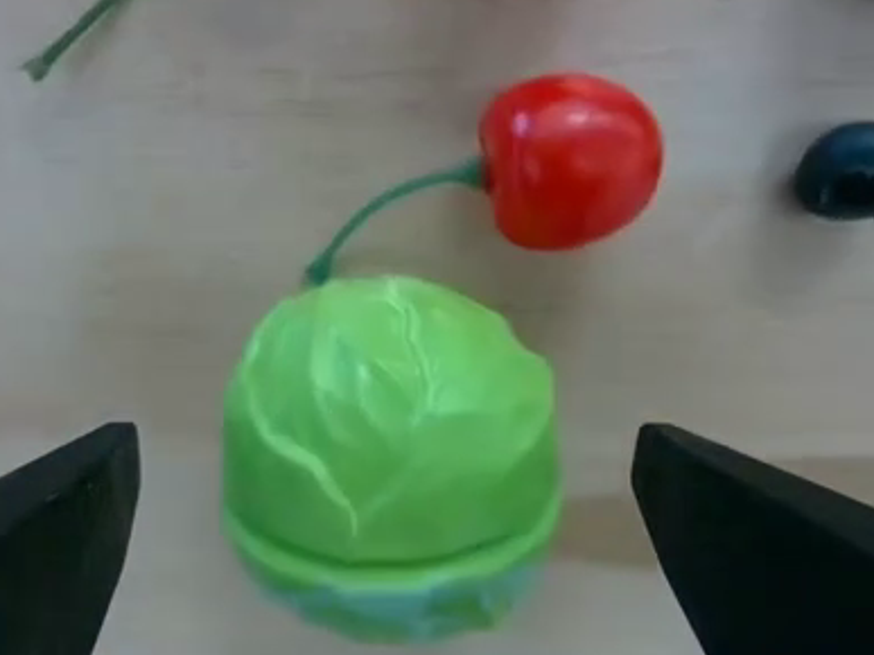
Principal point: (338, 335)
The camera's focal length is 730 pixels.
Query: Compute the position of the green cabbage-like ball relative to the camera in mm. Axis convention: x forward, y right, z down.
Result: (90, 6, 14)
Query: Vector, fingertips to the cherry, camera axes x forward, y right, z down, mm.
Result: (-11, 22, -43)
